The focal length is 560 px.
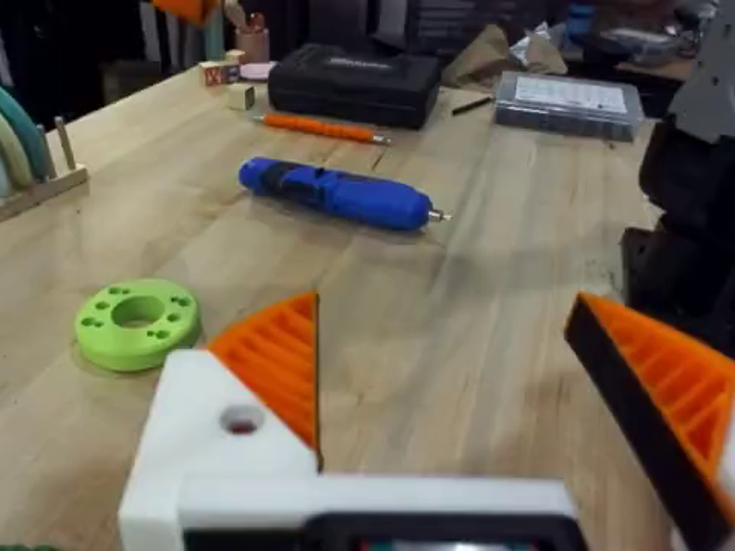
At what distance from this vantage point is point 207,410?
12.8 centimetres

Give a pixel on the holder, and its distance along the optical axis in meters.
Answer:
(32,198), 0.544 meters

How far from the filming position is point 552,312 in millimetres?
477

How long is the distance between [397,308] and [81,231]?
31.2 centimetres

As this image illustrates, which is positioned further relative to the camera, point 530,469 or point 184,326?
point 184,326

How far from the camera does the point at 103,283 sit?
45.5cm

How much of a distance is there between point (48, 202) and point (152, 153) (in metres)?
0.15

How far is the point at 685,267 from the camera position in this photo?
430mm

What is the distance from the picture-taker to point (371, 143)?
2.435ft

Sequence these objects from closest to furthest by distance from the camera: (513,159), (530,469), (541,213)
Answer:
(530,469)
(541,213)
(513,159)

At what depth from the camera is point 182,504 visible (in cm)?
10.3

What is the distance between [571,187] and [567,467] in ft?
1.35

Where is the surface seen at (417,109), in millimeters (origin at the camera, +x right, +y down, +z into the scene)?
(66, -225, 769)

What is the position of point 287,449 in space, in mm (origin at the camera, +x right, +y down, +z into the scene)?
(-17, 37, 118)

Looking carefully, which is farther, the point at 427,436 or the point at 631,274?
the point at 631,274

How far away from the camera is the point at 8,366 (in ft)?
1.22

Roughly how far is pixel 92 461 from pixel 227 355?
225mm

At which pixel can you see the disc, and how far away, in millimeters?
[137,322], 416 millimeters

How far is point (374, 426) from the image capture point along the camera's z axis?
362mm
